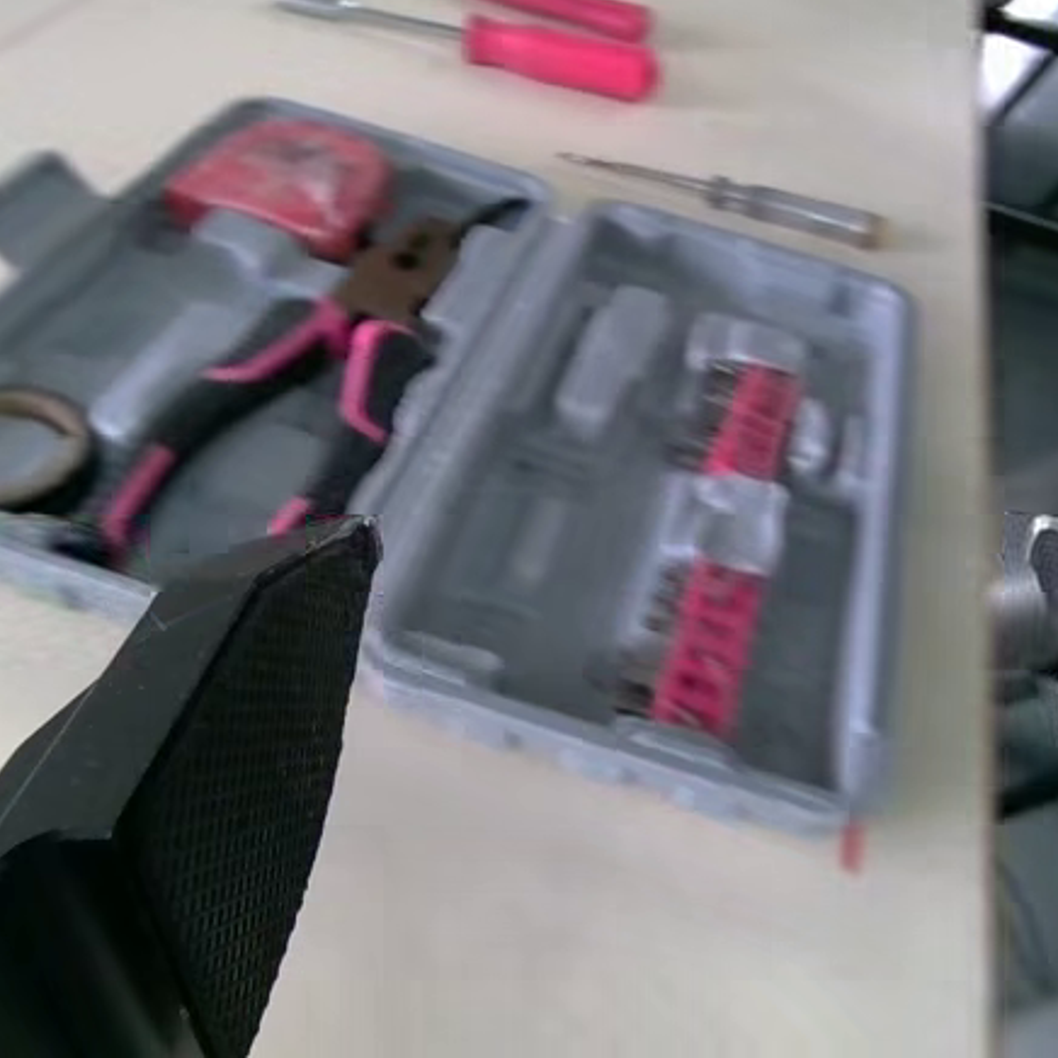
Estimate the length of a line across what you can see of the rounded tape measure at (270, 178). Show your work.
Real span ≈ 6.2 cm
Edge pixels: (193, 160), (385, 205)
Apparent span = √((385 - 193)² + (205 - 160)²) = 197 px
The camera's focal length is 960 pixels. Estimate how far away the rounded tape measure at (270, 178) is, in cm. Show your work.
Distance from the camera = focal length · real span / apparent span = 960 · 6.2 / 197 = 30.2 cm
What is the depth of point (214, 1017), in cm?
6.5
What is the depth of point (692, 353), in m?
0.29
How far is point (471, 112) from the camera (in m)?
0.39
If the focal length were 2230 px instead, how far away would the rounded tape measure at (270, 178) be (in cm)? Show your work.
Distance from the camera = focal length · real span / apparent span = 2230 · 6.2 / 197 = 70.2 cm
